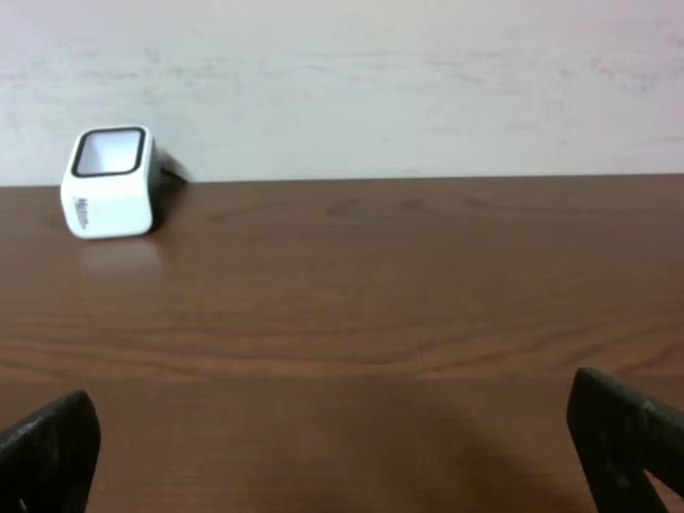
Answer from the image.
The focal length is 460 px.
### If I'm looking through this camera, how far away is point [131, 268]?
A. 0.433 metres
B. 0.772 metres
A

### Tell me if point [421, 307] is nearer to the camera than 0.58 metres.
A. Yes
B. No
A

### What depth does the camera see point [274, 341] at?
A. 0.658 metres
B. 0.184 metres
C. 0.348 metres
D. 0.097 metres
C

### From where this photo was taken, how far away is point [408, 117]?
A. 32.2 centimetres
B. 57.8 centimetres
B

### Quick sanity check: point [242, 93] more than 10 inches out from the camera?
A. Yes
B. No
A

